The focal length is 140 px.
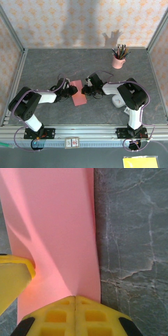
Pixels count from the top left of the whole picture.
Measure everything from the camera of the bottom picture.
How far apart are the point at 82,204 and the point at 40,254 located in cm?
5.7

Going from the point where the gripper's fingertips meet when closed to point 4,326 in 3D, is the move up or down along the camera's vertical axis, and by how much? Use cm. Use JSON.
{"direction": "down", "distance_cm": 7.9}

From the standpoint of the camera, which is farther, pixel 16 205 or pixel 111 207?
pixel 16 205

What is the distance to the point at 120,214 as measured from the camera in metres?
0.07

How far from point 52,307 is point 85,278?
1.05 inches

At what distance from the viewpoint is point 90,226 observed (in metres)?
0.08

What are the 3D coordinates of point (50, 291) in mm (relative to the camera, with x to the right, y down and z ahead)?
(-28, 33, 112)

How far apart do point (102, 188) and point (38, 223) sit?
0.205 ft

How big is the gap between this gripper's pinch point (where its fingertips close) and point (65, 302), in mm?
15

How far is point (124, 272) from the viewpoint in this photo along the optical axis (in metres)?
0.07

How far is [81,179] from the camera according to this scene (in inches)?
3.13

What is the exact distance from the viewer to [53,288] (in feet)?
0.36

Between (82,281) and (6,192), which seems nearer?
(82,281)

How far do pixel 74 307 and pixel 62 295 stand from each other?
0.03m

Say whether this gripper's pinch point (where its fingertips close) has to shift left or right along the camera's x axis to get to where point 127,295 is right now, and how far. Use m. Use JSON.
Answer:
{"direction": "right", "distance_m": 0.027}

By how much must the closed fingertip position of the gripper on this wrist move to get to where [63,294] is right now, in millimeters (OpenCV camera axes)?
(-11, -3, 9)

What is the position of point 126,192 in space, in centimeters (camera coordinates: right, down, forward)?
(2.0, -2.9, 6.6)

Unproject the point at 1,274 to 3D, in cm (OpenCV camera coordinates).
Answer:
(-5.0, 1.4, 8.0)

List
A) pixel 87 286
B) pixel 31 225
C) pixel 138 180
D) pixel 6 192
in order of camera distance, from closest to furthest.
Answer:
1. pixel 138 180
2. pixel 87 286
3. pixel 31 225
4. pixel 6 192

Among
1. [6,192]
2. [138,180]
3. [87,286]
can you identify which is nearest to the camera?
[138,180]

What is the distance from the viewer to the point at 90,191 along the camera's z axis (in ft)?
0.26

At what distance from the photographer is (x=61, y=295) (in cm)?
10.4

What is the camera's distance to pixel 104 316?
7.0 centimetres

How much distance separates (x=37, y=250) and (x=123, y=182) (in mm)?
84

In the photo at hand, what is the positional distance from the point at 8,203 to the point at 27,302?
0.11m

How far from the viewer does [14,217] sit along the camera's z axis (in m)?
0.14
